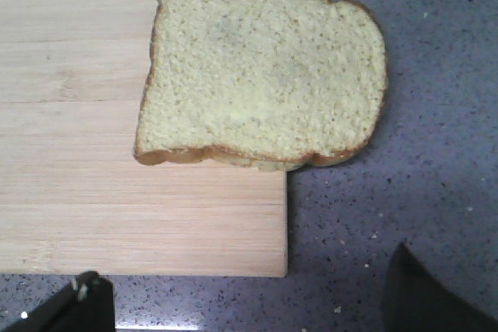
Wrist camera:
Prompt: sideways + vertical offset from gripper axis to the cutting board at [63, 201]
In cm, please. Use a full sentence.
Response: The sideways and vertical offset from the gripper's axis to the cutting board at [63, 201] is 11.1 centimeters to the left and 3.0 centimeters down.

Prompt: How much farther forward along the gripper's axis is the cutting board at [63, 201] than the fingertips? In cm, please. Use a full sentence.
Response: The cutting board at [63, 201] lies ahead of the gripper tips, along the gripper axis, by 13.9 centimeters.

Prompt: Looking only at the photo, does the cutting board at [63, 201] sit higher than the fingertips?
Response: Yes.

